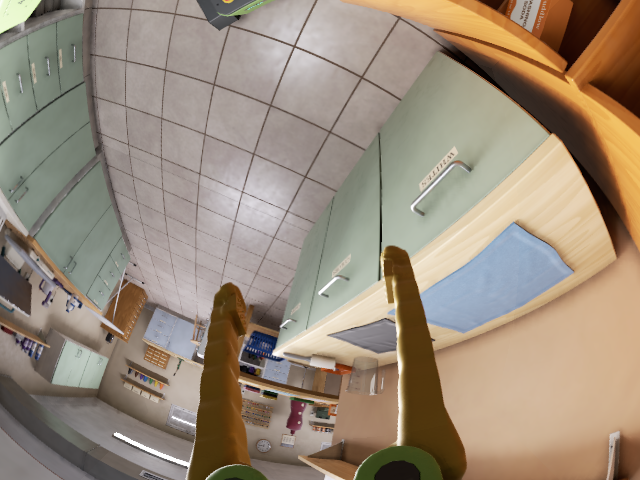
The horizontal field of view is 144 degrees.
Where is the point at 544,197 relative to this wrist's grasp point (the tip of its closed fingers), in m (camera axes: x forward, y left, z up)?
(0.084, -0.322, 0.088)

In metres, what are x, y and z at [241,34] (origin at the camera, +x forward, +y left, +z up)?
(0.779, 0.327, 0.856)

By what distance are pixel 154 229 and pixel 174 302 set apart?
6.805 ft

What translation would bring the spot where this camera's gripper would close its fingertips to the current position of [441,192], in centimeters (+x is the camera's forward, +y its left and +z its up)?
(26.0, -23.2, 11.7)

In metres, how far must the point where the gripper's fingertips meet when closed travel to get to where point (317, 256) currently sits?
0.948

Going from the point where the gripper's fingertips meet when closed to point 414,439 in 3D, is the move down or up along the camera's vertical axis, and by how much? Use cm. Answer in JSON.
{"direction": "down", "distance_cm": 1.7}

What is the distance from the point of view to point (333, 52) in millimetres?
814

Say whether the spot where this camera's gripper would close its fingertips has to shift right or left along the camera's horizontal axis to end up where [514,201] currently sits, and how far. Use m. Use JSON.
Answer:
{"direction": "right", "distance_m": 0.274}

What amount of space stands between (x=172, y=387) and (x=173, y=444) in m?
1.217

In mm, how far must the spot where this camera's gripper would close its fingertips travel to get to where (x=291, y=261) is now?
1830

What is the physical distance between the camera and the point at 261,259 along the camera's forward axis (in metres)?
2.040

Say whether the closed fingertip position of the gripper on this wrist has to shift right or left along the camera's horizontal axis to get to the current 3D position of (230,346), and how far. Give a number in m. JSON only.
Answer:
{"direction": "left", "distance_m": 0.034}

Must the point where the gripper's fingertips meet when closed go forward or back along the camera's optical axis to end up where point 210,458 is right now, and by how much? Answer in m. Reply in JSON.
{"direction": "back", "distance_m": 0.127}

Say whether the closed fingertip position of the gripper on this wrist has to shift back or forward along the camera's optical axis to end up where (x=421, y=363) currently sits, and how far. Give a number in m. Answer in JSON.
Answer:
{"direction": "back", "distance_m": 0.104}

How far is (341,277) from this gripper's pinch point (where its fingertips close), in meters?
0.517

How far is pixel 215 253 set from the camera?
210.9 centimetres

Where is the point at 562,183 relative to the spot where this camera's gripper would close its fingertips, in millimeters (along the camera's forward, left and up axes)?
(58, -339, 106)

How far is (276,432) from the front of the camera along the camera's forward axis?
395.4 cm

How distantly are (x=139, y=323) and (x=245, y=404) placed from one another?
2634 millimetres

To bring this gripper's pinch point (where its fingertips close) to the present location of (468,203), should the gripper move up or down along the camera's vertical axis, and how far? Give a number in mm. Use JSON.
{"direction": "up", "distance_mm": 85}
